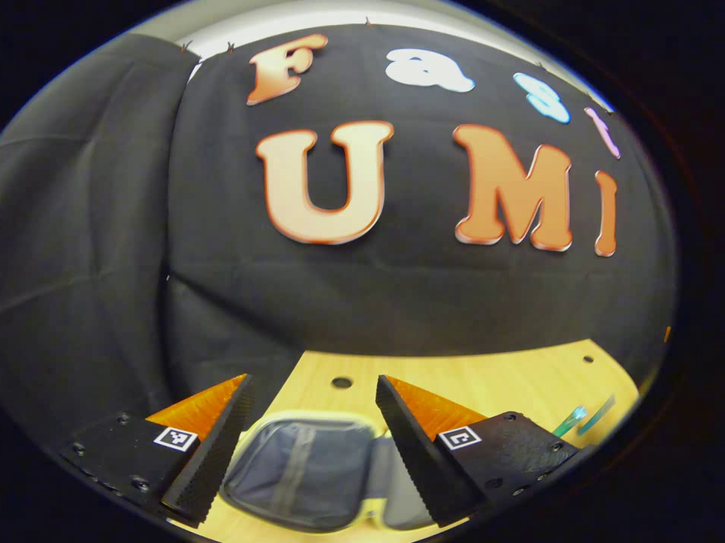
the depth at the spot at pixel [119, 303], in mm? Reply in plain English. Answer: The range from the camera to the spot at pixel [119, 303] is 391mm.
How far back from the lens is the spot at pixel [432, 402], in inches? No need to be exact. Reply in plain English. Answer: The z-distance from the camera to the spot at pixel [432, 402] is 4in.
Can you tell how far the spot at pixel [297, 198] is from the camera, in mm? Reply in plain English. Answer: From the viewpoint of this photo, the spot at pixel [297, 198] is 535mm away.
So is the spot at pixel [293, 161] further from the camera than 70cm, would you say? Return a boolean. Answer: false
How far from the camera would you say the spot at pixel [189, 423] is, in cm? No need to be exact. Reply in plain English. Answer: The estimated depth of the spot at pixel [189, 423] from the camera is 6cm.
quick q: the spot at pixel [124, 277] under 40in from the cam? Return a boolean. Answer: true
